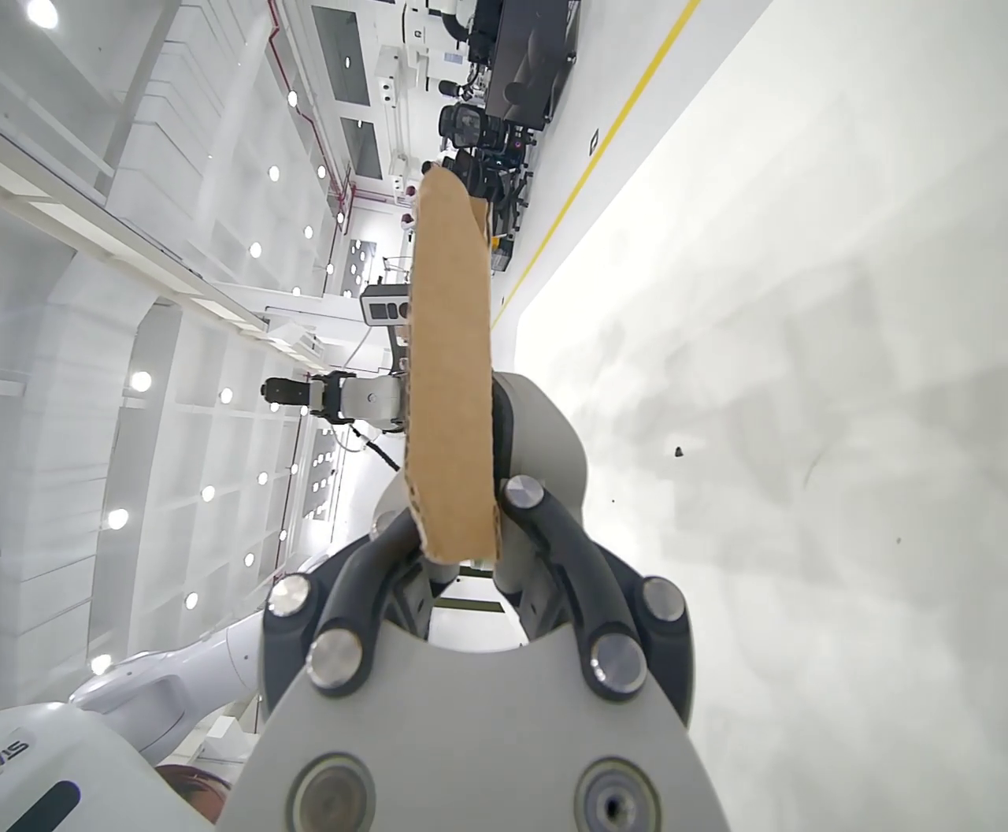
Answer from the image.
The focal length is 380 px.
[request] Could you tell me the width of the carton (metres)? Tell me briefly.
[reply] 0.019 meters
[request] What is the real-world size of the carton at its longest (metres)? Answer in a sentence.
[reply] It's 0.094 meters long.
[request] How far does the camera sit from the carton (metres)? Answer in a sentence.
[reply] The camera is 0.085 meters from the carton.
